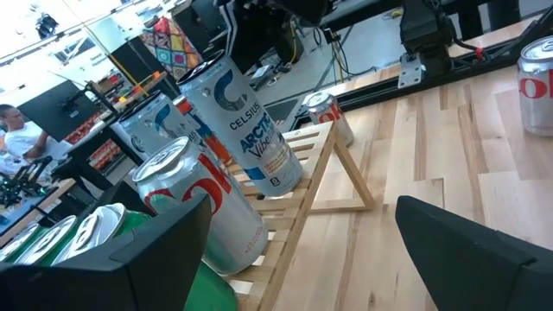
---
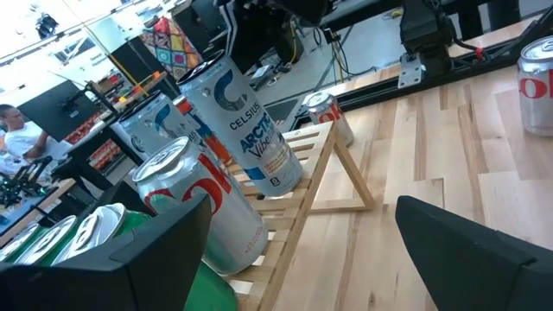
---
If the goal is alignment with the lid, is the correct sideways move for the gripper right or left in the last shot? left
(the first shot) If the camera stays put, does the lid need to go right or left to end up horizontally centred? right
